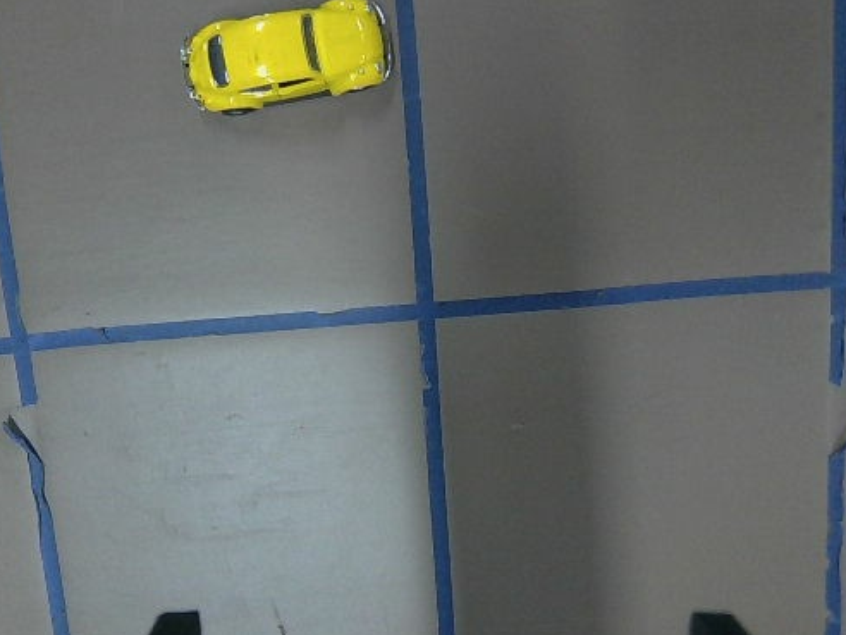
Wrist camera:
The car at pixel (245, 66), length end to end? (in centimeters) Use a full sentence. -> At its longest, the car at pixel (245, 66) measures roughly 11.2 centimeters.
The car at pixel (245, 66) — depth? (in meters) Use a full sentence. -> The range from the camera to the car at pixel (245, 66) is 0.417 meters.
